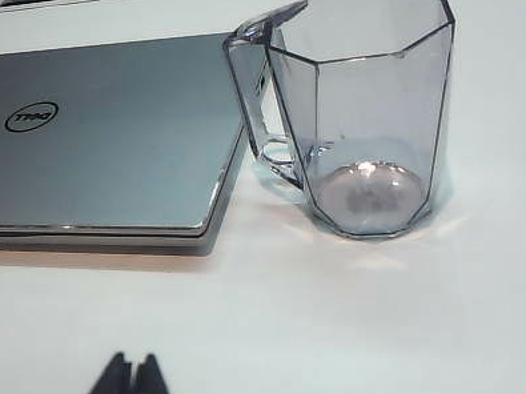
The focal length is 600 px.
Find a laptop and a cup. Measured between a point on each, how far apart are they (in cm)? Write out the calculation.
Laptop: at (52, 137), depth ~ 40.5 cm
Cup: at (365, 112), depth ~ 25.2 cm
Offset in the image plane ~ 16.6 cm
Depth offset = 40.5 - 25.2 = 15.3 cm
Distance = sqrt(offset in the image plane**2 + depth offset**2) = sqrt(16.6**2 + 15.3**2) = 22.6 cm
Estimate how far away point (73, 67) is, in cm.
49.6
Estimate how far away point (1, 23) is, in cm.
70.2
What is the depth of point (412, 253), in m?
0.279
